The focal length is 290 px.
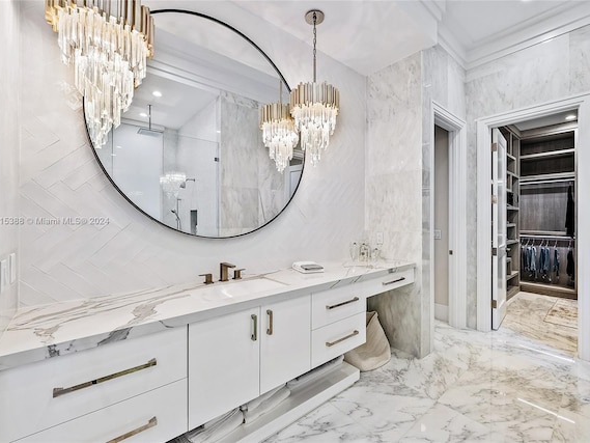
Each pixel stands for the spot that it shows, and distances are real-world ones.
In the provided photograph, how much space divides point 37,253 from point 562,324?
4884 millimetres

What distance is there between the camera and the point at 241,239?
6.73 ft

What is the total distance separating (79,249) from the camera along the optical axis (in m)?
1.49

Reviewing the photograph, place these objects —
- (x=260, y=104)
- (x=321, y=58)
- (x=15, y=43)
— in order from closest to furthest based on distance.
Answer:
(x=15, y=43) → (x=260, y=104) → (x=321, y=58)

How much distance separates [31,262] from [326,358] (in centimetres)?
163

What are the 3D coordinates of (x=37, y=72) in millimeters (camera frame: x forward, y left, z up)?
(1399, 1187, 692)

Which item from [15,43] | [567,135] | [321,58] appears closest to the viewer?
[15,43]

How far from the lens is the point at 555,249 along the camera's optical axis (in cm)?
463

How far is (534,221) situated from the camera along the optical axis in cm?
501

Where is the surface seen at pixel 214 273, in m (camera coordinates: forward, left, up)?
(1.93, 0.53, -0.34)

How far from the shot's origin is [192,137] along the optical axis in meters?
1.81

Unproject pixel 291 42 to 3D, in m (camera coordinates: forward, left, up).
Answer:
(2.36, 0.02, 1.46)

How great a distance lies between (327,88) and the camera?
2.04 meters

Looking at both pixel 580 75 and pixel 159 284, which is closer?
pixel 159 284

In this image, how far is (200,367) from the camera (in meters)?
1.33

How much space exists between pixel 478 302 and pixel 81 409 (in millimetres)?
3443

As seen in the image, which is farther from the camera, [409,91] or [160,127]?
[409,91]

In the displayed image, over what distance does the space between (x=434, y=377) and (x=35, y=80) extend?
3091mm

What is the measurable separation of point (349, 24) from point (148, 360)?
253 cm

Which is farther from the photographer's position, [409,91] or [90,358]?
[409,91]

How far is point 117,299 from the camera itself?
4.93 ft

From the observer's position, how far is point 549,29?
255 centimetres

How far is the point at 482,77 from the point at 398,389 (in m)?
3.20
